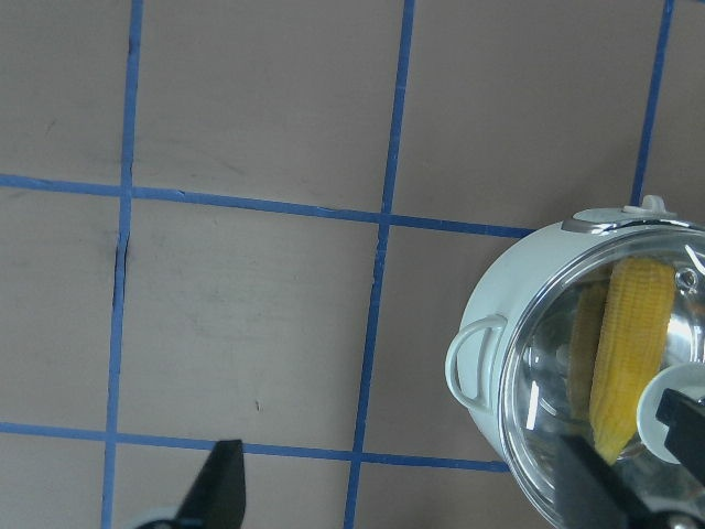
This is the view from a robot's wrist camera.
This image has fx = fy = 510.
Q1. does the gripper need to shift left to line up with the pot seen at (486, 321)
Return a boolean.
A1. false

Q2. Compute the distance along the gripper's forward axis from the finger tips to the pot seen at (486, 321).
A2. approx. 22.3 centimeters

